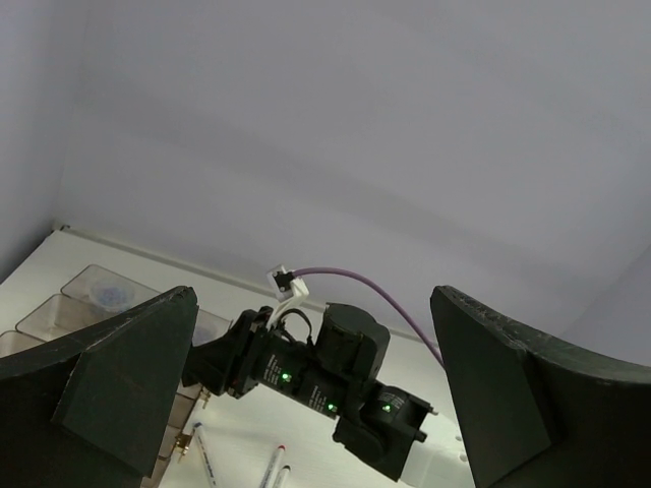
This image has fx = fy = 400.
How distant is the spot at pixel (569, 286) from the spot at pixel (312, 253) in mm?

roughly 627 mm

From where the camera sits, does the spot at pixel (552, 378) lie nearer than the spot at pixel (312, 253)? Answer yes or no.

yes

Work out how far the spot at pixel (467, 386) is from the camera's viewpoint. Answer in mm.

roughly 114 mm

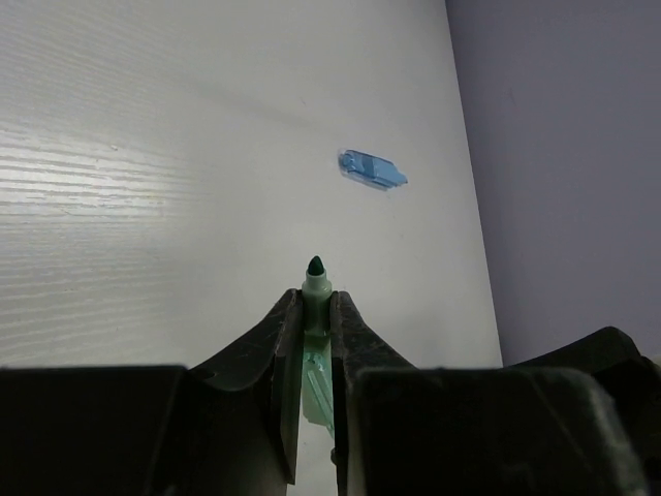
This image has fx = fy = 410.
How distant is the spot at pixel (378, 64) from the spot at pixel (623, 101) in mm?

roughly 415 mm

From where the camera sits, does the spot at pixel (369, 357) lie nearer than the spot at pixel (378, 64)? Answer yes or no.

yes

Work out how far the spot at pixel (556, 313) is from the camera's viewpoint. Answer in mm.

roughly 662 mm

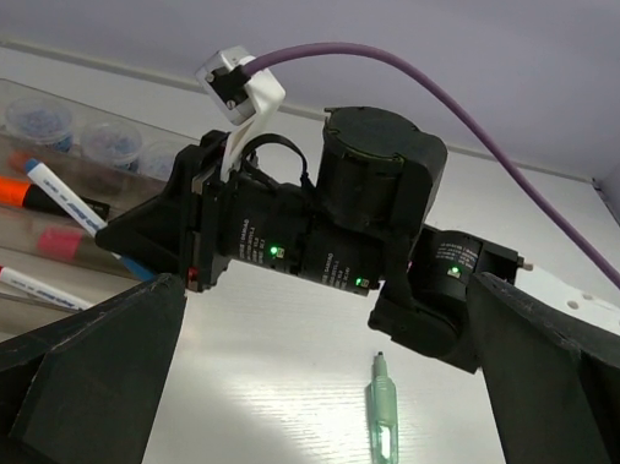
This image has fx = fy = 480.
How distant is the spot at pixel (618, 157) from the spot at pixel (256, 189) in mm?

roughly 947 mm

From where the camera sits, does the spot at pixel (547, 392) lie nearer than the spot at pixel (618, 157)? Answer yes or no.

yes

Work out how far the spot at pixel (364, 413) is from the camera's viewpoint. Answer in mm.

roughly 464 mm

